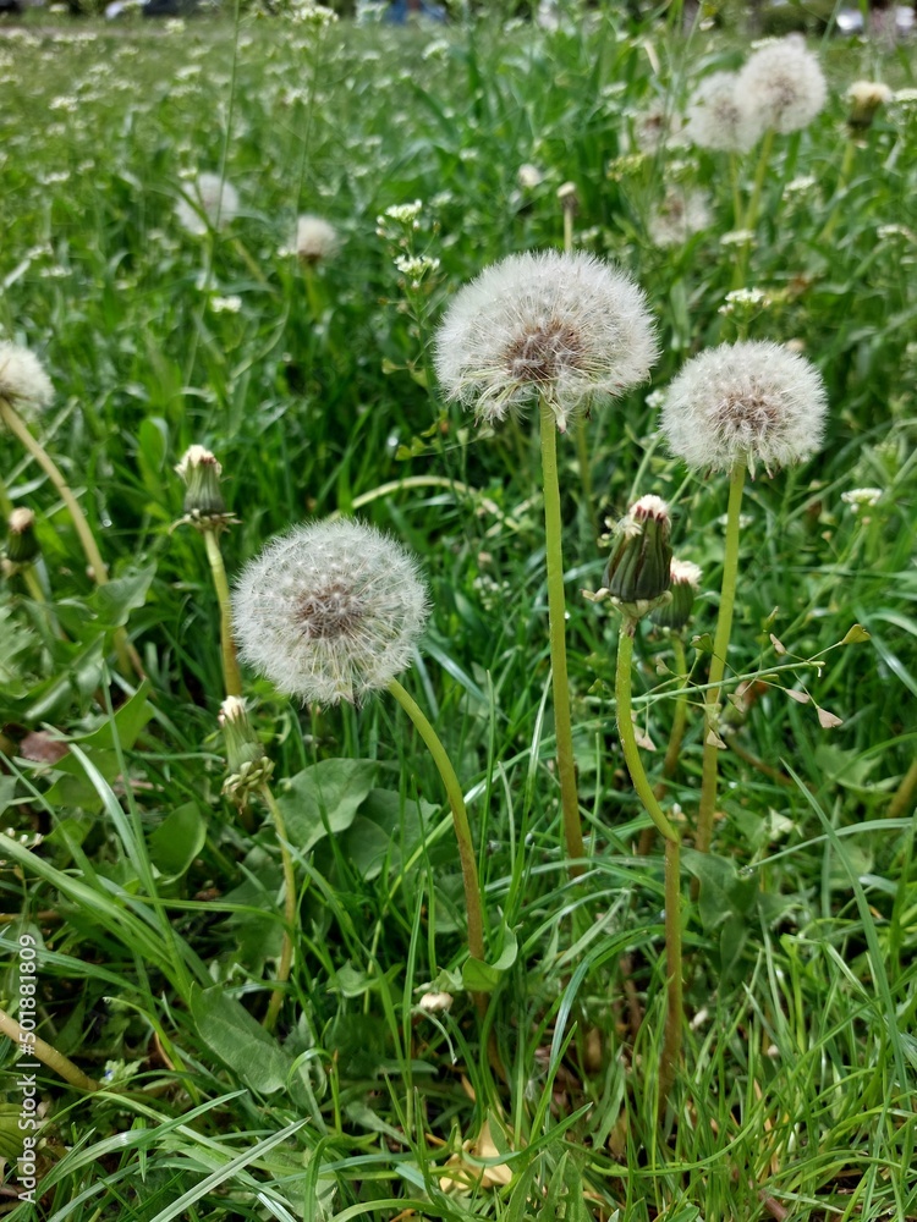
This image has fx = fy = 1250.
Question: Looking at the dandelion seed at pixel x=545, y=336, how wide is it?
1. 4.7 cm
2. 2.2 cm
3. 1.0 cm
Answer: 1.

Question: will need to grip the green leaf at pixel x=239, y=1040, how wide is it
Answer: 1.2 cm

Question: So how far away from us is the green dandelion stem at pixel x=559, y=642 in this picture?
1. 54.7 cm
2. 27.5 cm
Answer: 2.

